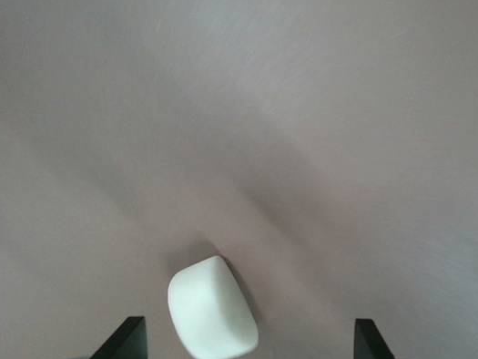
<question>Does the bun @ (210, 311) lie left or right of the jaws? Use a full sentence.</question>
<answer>In this image, the bun @ (210, 311) sits on the gripper's left.</answer>
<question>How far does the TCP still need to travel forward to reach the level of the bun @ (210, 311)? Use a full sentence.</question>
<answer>To be level with the bun @ (210, 311), the gripper must still advance 4.3 cm.</answer>
